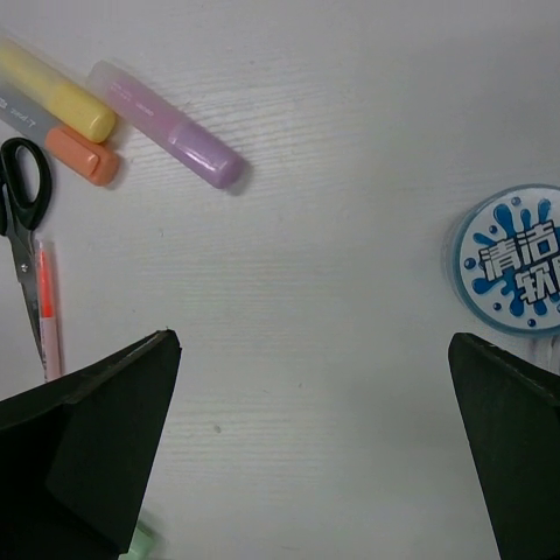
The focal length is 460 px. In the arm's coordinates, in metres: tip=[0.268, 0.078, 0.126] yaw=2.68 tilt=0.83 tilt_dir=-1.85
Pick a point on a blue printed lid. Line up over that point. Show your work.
Blue printed lid: pixel (533, 250)
Going straight down, the gripper lands at: (356, 304)
Error right in the image ≈ 0.081 m
Error up in the image ≈ 0.029 m
Image right, in the arm's axes = (cos(yaw), sin(yaw)) = (cos(2.68), sin(2.68)) = (-0.895, 0.445)
Image up, in the arm's axes = (-sin(yaw), cos(yaw)) = (-0.445, -0.895)
Move = error right * image right + error up * image up = 0.081 * (-0.895, 0.445) + 0.029 * (-0.445, -0.895) = (-0.085, 0.010) m
New position = tip + move = (0.268, 0.078) + (-0.085, 0.010) = (0.183, 0.088) m
Length of the move = sqrt((-0.085)^2 + 0.010^2) = 0.086 m
Lined up before moving (within 0.02 m)? 0.086 >= 0.02, so no
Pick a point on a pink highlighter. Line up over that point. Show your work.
Pink highlighter: pixel (183, 139)
Going straight down, the gripper lands at: (356, 304)
Error right in the image ≈ -0.100 m
Error up in the image ≈ 0.099 m
Image right, in the arm's axes = (cos(yaw), sin(yaw)) = (cos(2.68), sin(2.68)) = (-0.895, 0.445)
Image up, in the arm's axes = (-sin(yaw), cos(yaw)) = (-0.445, -0.895)
Move = error right * image right + error up * image up = -0.100 * (-0.895, 0.445) + 0.099 * (-0.445, -0.895) = (0.045, -0.133) m
New position = tip + move = (0.268, 0.078) + (0.045, -0.133) = (0.313, -0.055) m
Length of the move = sqrt(0.045^2 + (-0.133)^2) = 0.140 m
Lined up before moving (within 0.02 m)? 0.140 >= 0.02, so no
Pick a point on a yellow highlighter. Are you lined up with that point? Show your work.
Yellow highlighter: pixel (39, 81)
Going straight down, the gripper lands at: (356, 304)
Error right in the image ≈ -0.201 m
Error up in the image ≈ 0.144 m
Image right, in the arm's axes = (cos(yaw), sin(yaw)) = (cos(2.68), sin(2.68)) = (-0.895, 0.445)
Image up, in the arm's axes = (-sin(yaw), cos(yaw)) = (-0.445, -0.895)
Move = error right * image right + error up * image up = -0.201 * (-0.895, 0.445) + 0.144 * (-0.445, -0.895) = (0.116, -0.218) m
New position = tip + move = (0.268, 0.078) + (0.116, -0.218) = (0.384, -0.140) m
Length of the move = sqrt(0.116^2 + (-0.218)^2) = 0.247 m
Lined up (within 0.02 m)? 0.247 >= 0.02, so no
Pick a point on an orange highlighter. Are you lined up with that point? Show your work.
Orange highlighter: pixel (96, 162)
Going straight down, the gripper lands at: (356, 304)
Error right in the image ≈ -0.160 m
Error up in the image ≈ 0.089 m
Image right, in the arm's axes = (cos(yaw), sin(yaw)) = (cos(2.68), sin(2.68)) = (-0.895, 0.445)
Image up, in the arm's axes = (-sin(yaw), cos(yaw)) = (-0.445, -0.895)
Move = error right * image right + error up * image up = -0.160 * (-0.895, 0.445) + 0.089 * (-0.445, -0.895) = (0.104, -0.151) m
New position = tip + move = (0.268, 0.078) + (0.104, -0.151) = (0.372, -0.073) m
Length of the move = sqrt(0.104^2 + (-0.151)^2) = 0.183 m
Lined up (within 0.02 m)? 0.183 >= 0.02, so no
